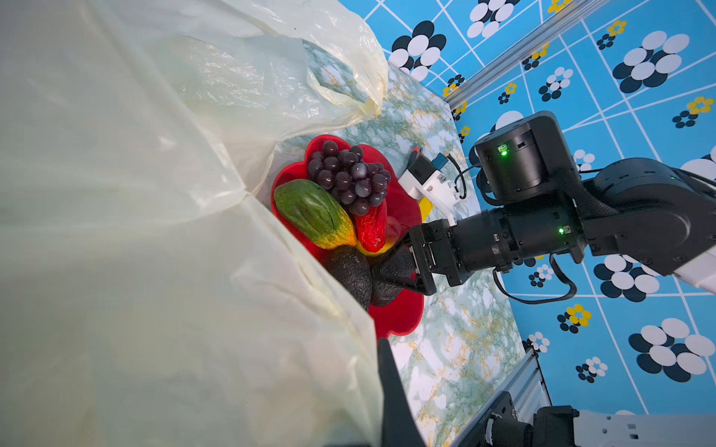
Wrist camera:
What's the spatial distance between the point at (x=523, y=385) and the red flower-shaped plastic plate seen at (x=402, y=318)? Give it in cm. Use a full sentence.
A straight line from the point at (x=523, y=385) to the red flower-shaped plastic plate seen at (x=402, y=318) would be 45.4 centimeters long.

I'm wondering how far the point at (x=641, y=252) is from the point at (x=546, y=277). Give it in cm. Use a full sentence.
In the real scene, the point at (x=546, y=277) and the point at (x=641, y=252) are separated by 54.5 centimeters, point to point.

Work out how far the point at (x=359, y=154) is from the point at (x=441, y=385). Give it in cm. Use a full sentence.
As the crow flies, the point at (x=359, y=154) to the point at (x=441, y=385) is 35.7 centimeters.

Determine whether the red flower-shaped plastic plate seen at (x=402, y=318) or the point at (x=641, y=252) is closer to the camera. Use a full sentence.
Comparing the red flower-shaped plastic plate seen at (x=402, y=318) with the point at (x=641, y=252), the nearer to the camera is the point at (x=641, y=252).

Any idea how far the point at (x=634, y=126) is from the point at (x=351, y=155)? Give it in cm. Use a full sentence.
As the crow flies, the point at (x=634, y=126) to the point at (x=351, y=155) is 66.5 centimeters.

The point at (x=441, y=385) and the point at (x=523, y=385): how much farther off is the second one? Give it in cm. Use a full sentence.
Seen from the camera, the point at (x=523, y=385) lies further off than the point at (x=441, y=385) by about 16.8 centimeters.

